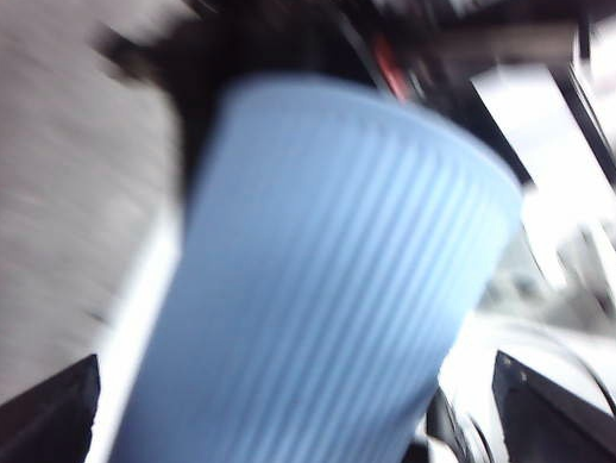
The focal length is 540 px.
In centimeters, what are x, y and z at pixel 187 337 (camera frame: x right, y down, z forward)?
(-2.1, 1.9, 9.4)

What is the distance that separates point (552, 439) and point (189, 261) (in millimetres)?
71

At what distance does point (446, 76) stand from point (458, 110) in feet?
0.045

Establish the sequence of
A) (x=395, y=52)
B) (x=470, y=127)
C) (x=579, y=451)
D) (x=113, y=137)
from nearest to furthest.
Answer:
(x=579, y=451) < (x=395, y=52) < (x=470, y=127) < (x=113, y=137)

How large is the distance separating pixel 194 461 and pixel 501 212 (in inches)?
2.72

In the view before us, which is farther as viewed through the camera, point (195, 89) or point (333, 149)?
point (195, 89)

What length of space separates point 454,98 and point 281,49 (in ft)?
0.176

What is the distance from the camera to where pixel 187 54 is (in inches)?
5.71

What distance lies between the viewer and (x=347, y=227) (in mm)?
88

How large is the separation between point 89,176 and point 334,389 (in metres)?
0.239

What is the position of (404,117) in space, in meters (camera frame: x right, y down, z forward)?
(0.016, -0.018, 0.087)

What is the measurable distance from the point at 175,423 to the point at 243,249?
0.105 ft

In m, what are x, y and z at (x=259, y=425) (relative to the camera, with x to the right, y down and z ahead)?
(-0.008, 0.032, 0.090)

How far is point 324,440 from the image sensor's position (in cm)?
9.2

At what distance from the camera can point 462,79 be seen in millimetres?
151

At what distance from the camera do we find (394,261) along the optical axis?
0.090 metres

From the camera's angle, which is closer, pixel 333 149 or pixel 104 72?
pixel 333 149

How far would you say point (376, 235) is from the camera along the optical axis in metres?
0.088

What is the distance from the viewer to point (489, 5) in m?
0.141

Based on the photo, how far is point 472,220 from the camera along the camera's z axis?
9.4 centimetres

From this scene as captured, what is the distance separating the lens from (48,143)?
27.6 centimetres

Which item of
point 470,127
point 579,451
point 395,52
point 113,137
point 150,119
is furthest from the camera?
point 150,119

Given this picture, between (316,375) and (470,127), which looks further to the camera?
(470,127)
